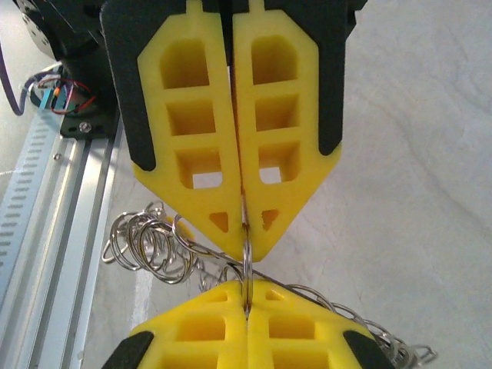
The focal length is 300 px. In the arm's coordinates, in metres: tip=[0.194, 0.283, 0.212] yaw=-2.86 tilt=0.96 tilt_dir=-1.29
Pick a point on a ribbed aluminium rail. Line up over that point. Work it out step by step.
Ribbed aluminium rail: pixel (54, 207)
Spot straight below the gripper: (247, 299)
Offset right in the image ~ -0.216 m
Offset up in the image ~ 0.129 m
Image right, in the arm's axes = (cos(yaw), sin(yaw)) = (cos(-2.86), sin(-2.86)) = (-0.961, -0.278)
Image up, in the arm's axes = (-sin(yaw), cos(yaw)) = (0.278, -0.961)
Move = offset right * image right + offset up * image up = -0.216 * (-0.961, -0.278) + 0.129 * (0.278, -0.961) = (0.243, -0.064) m
Target = tip + move = (0.194, 0.283) + (0.243, -0.064) = (0.437, 0.219) m
Distance to move = sqrt(0.243**2 + (-0.064)**2) = 0.251 m
Lined up before the move (within 0.02 m)? 0.251 >= 0.02, so no
